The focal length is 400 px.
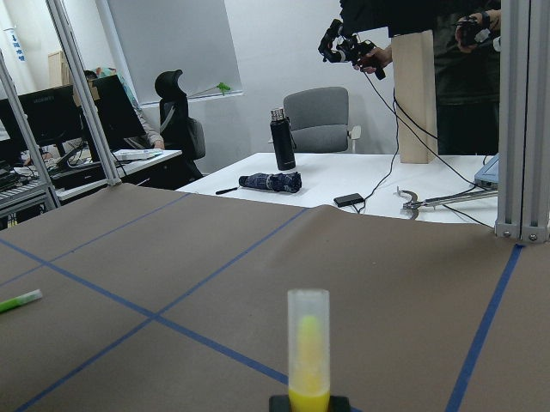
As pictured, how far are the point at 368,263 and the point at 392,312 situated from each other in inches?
4.85

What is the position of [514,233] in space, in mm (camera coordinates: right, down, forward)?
(350, 42, 579)

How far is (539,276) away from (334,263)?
269mm

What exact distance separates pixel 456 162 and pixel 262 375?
102.1cm

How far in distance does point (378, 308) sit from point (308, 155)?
3.822 ft

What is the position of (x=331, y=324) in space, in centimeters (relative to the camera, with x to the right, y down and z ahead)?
(6.9, 14.8, 49.0)

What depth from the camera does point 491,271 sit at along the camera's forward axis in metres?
0.527

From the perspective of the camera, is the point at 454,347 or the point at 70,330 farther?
the point at 70,330

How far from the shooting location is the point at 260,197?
1257 mm

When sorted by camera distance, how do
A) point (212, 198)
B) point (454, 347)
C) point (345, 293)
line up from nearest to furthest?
point (454, 347) < point (345, 293) < point (212, 198)

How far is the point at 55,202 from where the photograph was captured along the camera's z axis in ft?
5.111

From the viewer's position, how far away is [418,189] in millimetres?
1084

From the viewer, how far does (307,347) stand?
0.146m

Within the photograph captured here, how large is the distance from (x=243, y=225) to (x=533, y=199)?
0.507m

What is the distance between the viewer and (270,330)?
0.499m

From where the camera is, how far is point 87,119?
1223 mm

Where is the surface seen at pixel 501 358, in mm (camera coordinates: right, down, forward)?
(226, 154, 395)

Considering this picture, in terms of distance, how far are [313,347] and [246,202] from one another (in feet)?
2.658

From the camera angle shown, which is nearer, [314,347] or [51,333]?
[314,347]

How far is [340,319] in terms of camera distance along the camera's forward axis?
49.3cm

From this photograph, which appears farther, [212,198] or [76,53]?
[76,53]

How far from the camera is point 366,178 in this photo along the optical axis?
1.246 metres

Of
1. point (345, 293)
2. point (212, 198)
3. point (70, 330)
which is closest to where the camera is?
point (345, 293)
